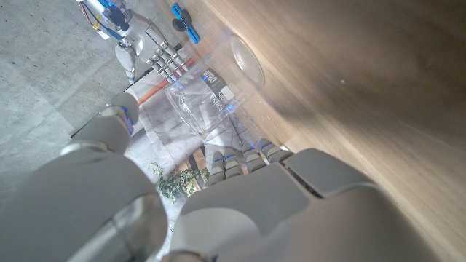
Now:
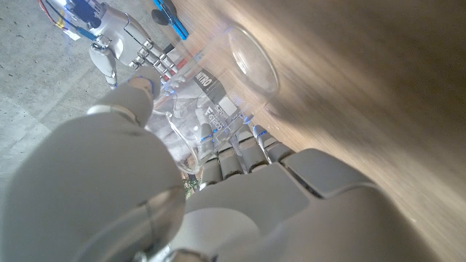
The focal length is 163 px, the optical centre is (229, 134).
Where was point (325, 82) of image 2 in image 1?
[286, 78]
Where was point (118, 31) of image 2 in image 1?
[140, 33]
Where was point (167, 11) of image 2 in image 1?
[184, 20]
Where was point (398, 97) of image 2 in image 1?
[313, 84]
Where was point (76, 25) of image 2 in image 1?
[108, 27]
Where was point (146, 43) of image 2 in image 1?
[162, 43]
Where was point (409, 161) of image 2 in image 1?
[328, 123]
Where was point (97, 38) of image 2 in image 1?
[123, 38]
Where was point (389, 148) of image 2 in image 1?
[320, 116]
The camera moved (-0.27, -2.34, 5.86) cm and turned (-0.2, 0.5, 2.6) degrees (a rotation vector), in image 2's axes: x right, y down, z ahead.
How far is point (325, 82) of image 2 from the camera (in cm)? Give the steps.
Same point in image 1: (286, 78)
Lens distortion: small
Corrected for the turn = (286, 78) rotated by (0.2, -0.5, -2.6) degrees = (282, 75)
Disparity in x = 282 - 325 = -43 px
Pixels from centre = 282 - 229 = 53 px
Depth = (focal length × move right - pixels from centre × move ahead) / disparity = (163 × (-0.27) - 53 × 5.86) / (-43) = (-44.01 - 310.58) / (-43) = -354.59 / (-43) = 8.2 cm
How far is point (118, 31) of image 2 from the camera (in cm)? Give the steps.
Same point in image 1: (140, 33)
Lens distortion: small, but non-square pixels can throw off triangulation
Depth ≈ 33.4 cm
